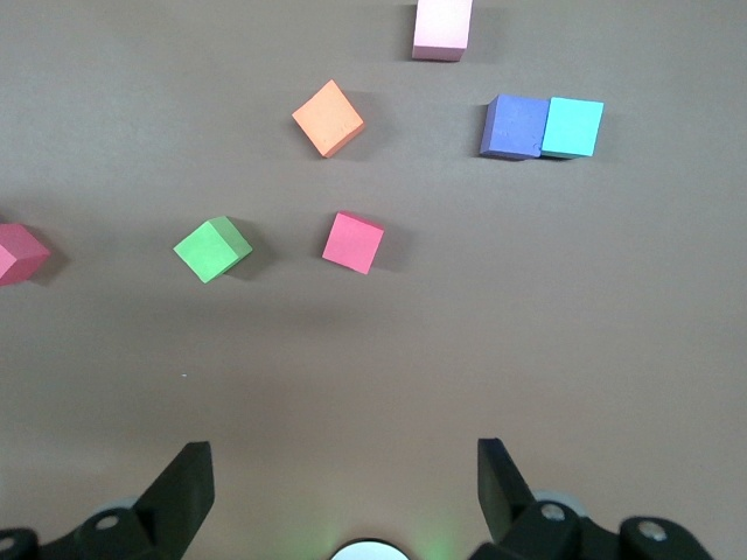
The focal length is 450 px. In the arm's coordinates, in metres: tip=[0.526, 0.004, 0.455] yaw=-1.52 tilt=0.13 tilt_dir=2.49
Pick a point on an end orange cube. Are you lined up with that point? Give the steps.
End orange cube: pixel (328, 117)
Going straight down, the gripper lands at: (392, 253)
Offset right in the image ~ -0.071 m
Offset up in the image ~ 0.170 m
Image right, in the arm's axes = (cos(yaw), sin(yaw)) = (cos(-1.52), sin(-1.52)) = (0.051, -0.999)
Image up, in the arm's axes = (-sin(yaw), cos(yaw)) = (0.999, 0.051)
Move = offset right * image right + offset up * image up = -0.071 * (0.051, -0.999) + 0.170 * (0.999, 0.051) = (0.166, 0.080) m
Goal = tip + move = (0.526, 0.004) + (0.166, 0.080) = (0.692, 0.084) m
Length of the move = sqrt(0.166**2 + 0.080**2) = 0.184 m
Lined up (within 0.02 m)? 0.184 >= 0.02, so no
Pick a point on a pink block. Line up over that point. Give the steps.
Pink block: pixel (354, 239)
Going straight down, the gripper lands at: (392, 253)
Offset right in the image ~ -0.046 m
Offset up in the image ~ 0.025 m
Image right, in the arm's axes = (cos(yaw), sin(yaw)) = (cos(-1.52), sin(-1.52)) = (0.051, -0.999)
Image up, in the arm's axes = (-sin(yaw), cos(yaw)) = (0.999, 0.051)
Move = offset right * image right + offset up * image up = -0.046 * (0.051, -0.999) + 0.025 * (0.999, 0.051) = (0.023, 0.047) m
Goal = tip + move = (0.526, 0.004) + (0.023, 0.047) = (0.549, 0.051) m
Length of the move = sqrt(0.023**2 + 0.047**2) = 0.052 m
Lined up already (within 0.02 m)? 0.052 >= 0.02, so no
